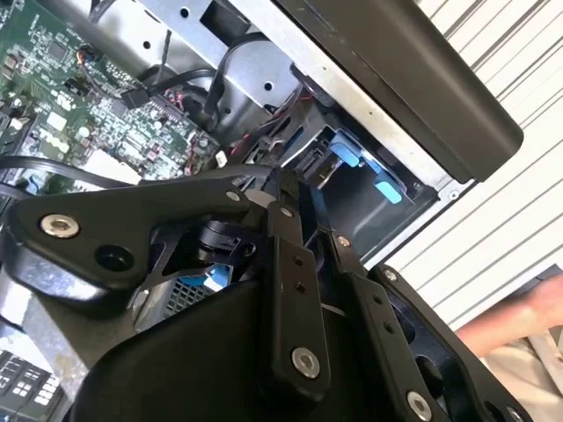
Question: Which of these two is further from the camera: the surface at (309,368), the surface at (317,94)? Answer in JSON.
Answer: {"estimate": "surface at (317,94)"}

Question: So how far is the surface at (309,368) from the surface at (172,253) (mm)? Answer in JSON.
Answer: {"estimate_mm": 55}

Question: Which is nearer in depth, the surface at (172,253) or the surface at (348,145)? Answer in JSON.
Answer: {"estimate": "surface at (172,253)"}

